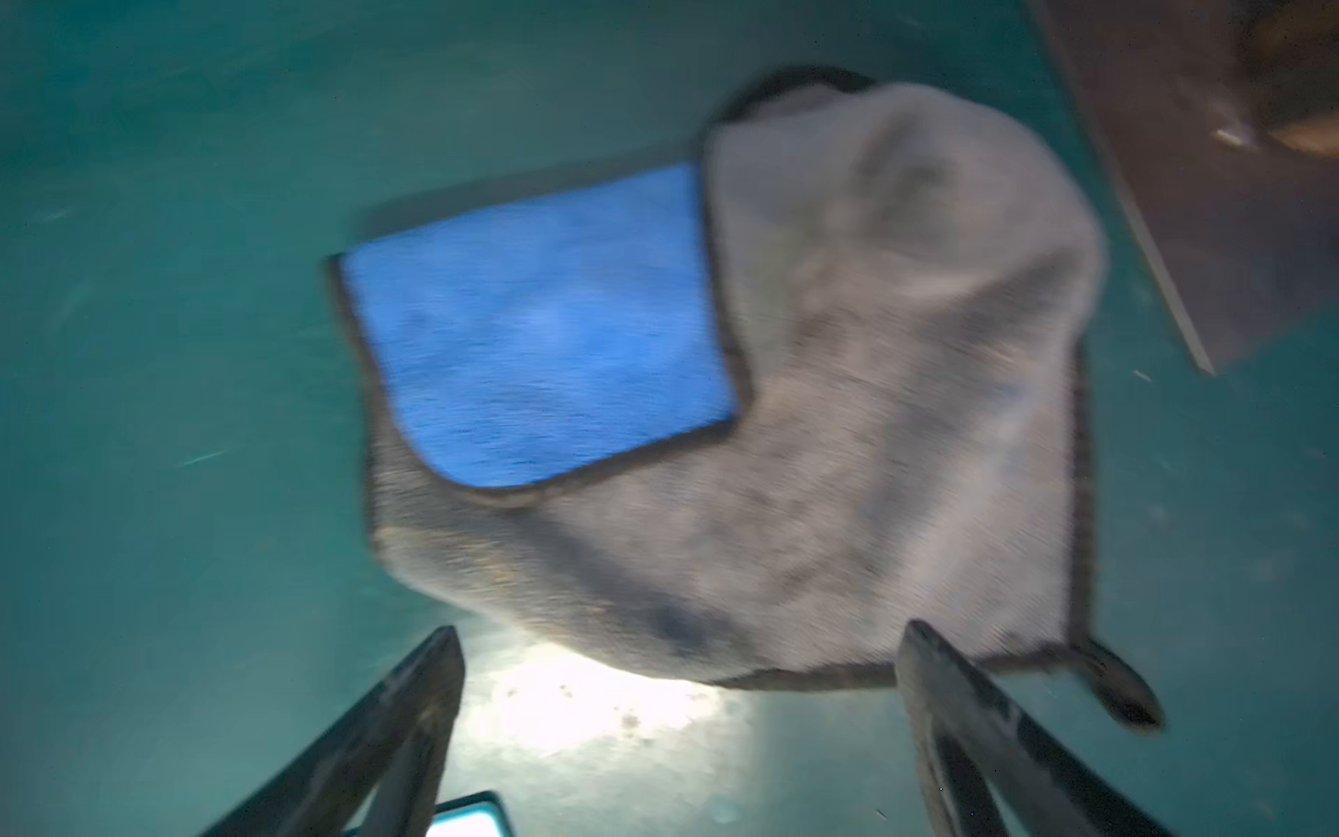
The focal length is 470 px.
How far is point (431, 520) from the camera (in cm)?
18.4
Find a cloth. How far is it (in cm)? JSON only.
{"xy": [869, 363], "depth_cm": 18.1}
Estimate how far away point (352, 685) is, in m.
0.21
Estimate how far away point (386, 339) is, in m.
0.17
